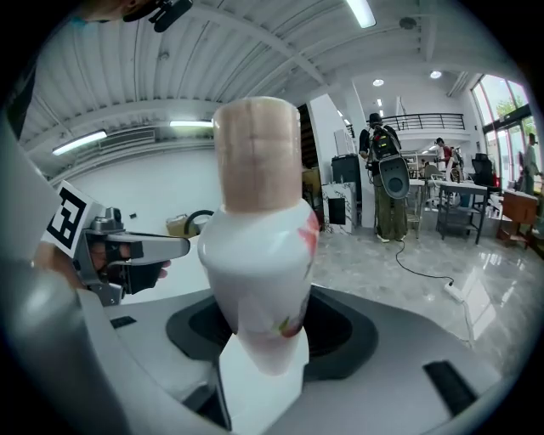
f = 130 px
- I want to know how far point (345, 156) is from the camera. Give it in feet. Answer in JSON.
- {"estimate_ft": 7}
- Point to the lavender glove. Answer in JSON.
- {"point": null}
